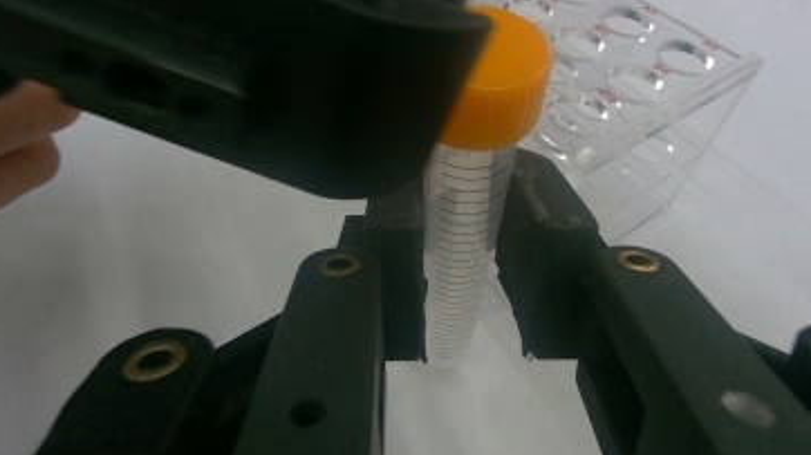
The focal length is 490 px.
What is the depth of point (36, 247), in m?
0.186
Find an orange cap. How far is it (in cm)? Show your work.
Location: (496, 110)
Opposite edges: (483, 148), (518, 16)
Size in pixels = √((518 − 483)² + (148 − 16)²) = 137 px
True size ≈ 1.8 cm
Depth = focal length × true size ÷ size in pixels = 490 × 1.8 ÷ 137 = 6.4 cm
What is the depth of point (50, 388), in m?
0.154
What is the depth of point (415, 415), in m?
0.151
